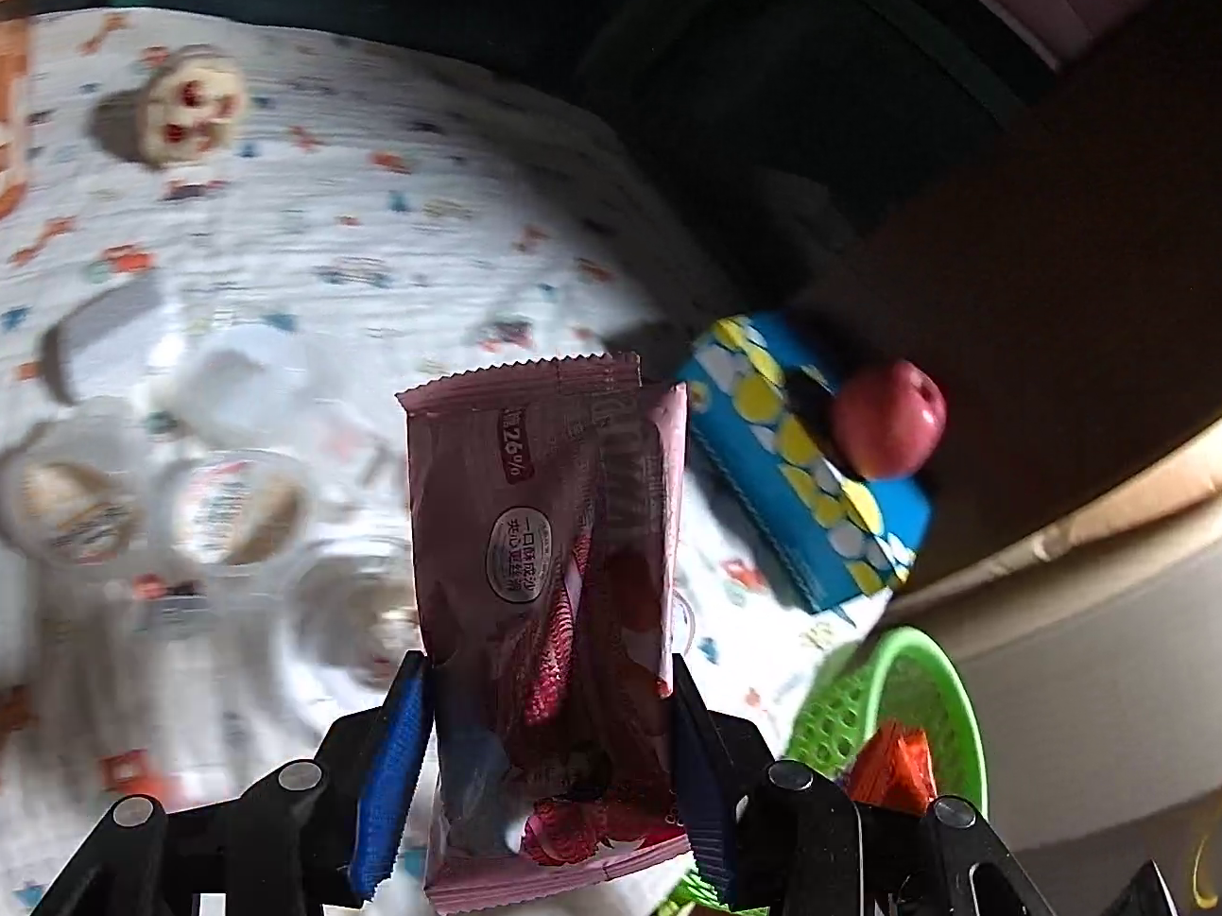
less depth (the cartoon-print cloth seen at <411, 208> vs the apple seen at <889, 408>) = apple
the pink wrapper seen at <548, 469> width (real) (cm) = 4.9
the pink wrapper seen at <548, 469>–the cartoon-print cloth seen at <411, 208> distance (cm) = 37.8
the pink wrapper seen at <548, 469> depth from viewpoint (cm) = 11.1
